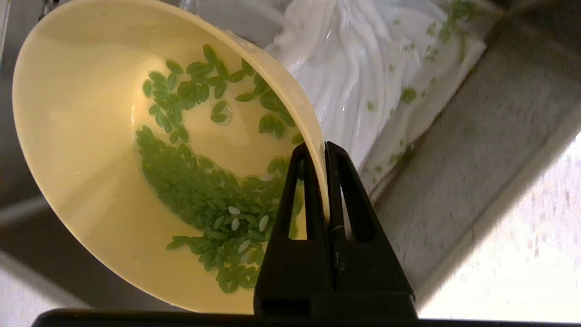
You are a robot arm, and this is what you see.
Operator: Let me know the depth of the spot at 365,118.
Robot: Maybe 37.9 cm.
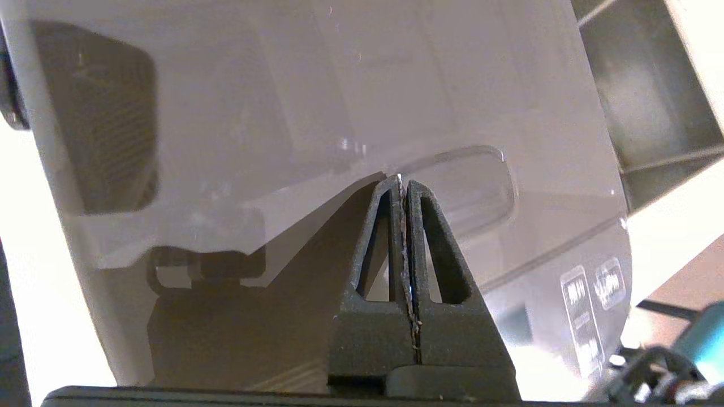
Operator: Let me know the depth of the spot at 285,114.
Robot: Maybe 14.4 cm.
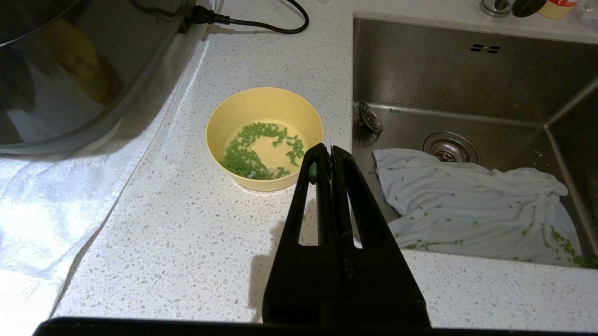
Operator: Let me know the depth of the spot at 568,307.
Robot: Maybe 26.9 cm.
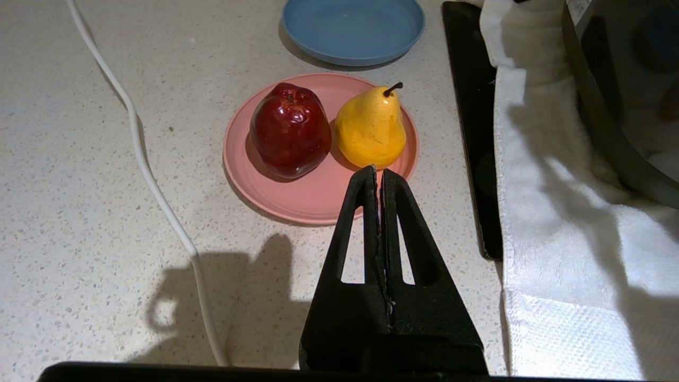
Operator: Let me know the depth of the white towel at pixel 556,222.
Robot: Maybe 33.2 cm.
